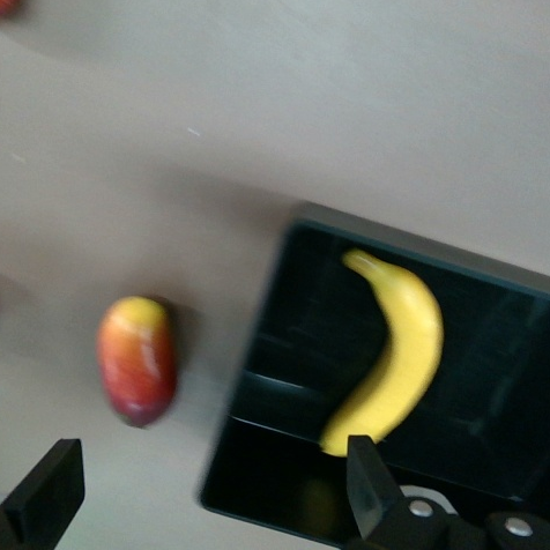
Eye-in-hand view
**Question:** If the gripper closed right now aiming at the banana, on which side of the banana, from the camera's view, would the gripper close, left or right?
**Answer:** Left

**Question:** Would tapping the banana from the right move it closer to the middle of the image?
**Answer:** Yes

